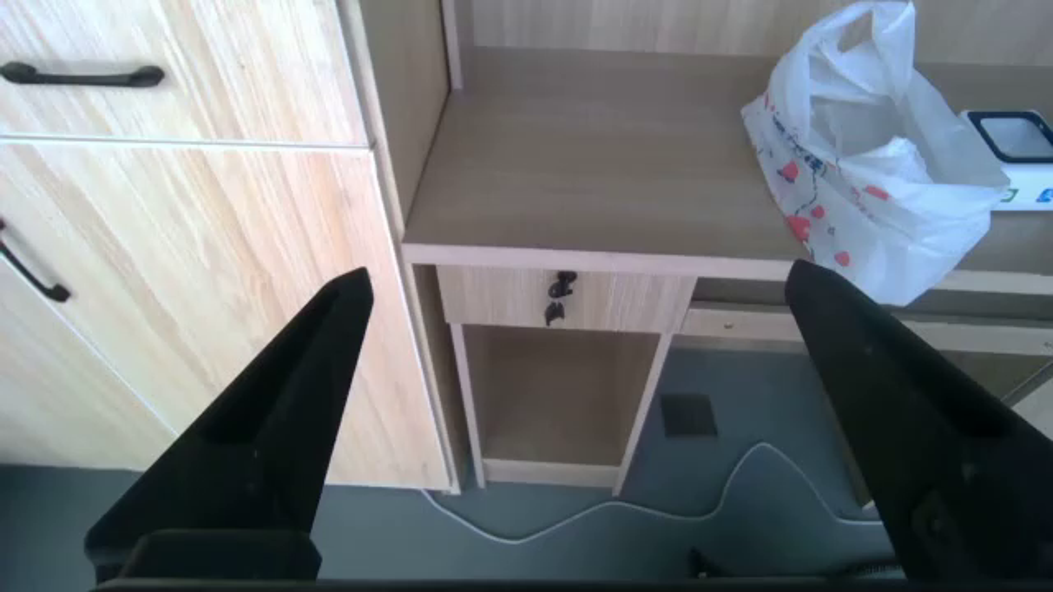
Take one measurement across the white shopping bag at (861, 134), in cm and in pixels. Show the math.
True size ~ 29.8 cm
Edges: (805, 32), (940, 279)
Apparent size = sqrt((940 - 805)**2 + (279 - 32)**2) = 281 px
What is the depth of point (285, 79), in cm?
42.6
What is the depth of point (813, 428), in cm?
113.6
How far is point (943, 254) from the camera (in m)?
0.489
